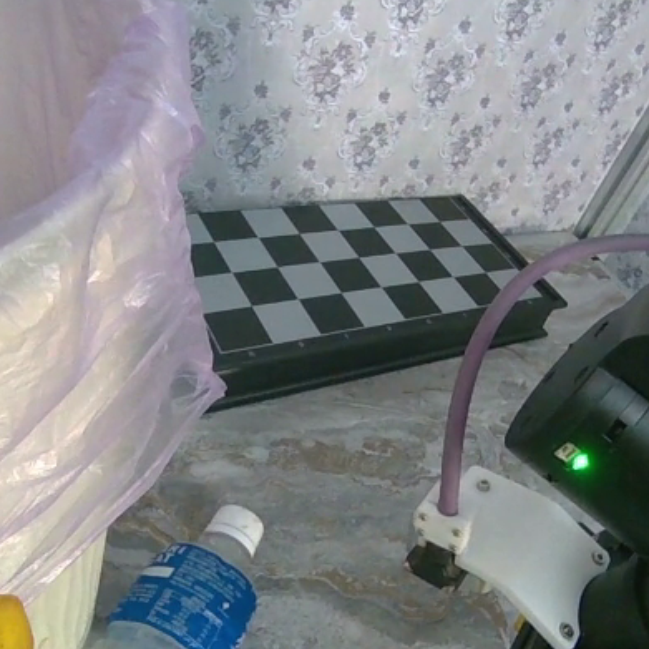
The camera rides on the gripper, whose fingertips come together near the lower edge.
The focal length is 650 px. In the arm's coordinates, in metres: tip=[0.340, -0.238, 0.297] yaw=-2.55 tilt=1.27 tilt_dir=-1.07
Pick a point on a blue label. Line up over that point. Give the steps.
Blue label: pixel (190, 595)
Where the gripper would land: below the image
Error right in the image ≈ -0.020 m
Error up in the image ≈ 0.110 m
Image right, in the arm's axes = (cos(yaw), sin(yaw)) = (cos(-2.55), sin(-2.55)) = (-0.830, -0.558)
Image up, in the arm's axes = (-sin(yaw), cos(yaw)) = (0.558, -0.830)
Move = error right × image right + error up × image up = -0.020 × (-0.830, -0.558) + 0.110 × (0.558, -0.830) = (0.078, -0.080) m
New position = tip + move = (0.340, -0.238) + (0.078, -0.080) = (0.418, -0.318) m
Length of the move = √(0.078² + (-0.080)²) = 0.112 m
Lined up already (within 0.02 m)? 0.112 ≥ 0.02, so no
